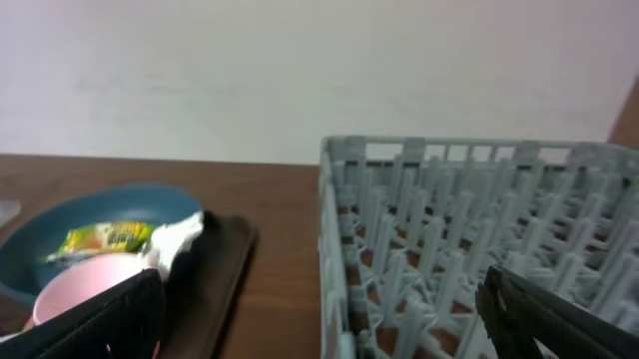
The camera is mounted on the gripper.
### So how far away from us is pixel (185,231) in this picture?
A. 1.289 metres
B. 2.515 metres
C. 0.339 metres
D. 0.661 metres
C. 0.339 metres

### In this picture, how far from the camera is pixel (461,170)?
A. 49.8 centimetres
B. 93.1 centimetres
A. 49.8 centimetres

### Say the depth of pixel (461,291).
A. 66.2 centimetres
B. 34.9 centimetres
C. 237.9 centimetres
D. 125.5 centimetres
B. 34.9 centimetres

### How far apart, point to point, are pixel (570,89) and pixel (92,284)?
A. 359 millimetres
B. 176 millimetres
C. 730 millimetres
C. 730 millimetres

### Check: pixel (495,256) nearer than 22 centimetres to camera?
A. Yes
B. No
B. No

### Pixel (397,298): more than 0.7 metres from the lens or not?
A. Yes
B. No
B. No

